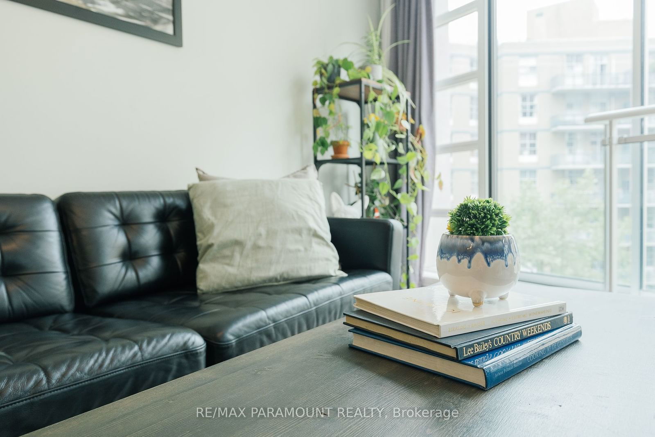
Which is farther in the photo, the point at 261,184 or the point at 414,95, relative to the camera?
the point at 414,95

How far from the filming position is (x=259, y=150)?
2.51 m

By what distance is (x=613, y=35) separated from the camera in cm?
230

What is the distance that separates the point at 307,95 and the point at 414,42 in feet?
2.82

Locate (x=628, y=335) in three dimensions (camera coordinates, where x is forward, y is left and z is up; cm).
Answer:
(84, -57, -22)

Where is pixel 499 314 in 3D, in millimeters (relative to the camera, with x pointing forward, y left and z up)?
(734, -286, -160)

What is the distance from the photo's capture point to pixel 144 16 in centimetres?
198

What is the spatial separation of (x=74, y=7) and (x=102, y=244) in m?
0.97

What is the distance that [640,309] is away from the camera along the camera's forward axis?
102cm

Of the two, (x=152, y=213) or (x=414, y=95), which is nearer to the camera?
(x=152, y=213)

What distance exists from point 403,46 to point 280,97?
107cm

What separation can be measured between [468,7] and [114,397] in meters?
2.92

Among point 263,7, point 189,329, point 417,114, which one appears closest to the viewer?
point 189,329

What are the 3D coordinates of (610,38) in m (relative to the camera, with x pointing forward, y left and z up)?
(2.31, -1.48, 0.94)

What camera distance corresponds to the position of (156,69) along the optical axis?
2047mm

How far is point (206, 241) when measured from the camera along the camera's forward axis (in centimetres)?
167

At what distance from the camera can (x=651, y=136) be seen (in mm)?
1756

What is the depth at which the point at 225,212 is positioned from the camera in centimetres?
171

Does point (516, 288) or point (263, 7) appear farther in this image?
point (263, 7)

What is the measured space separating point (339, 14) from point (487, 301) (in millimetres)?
2677

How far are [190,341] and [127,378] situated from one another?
0.58 ft

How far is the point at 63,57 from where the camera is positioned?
175 centimetres

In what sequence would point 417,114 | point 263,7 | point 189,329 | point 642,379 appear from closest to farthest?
point 642,379, point 189,329, point 263,7, point 417,114
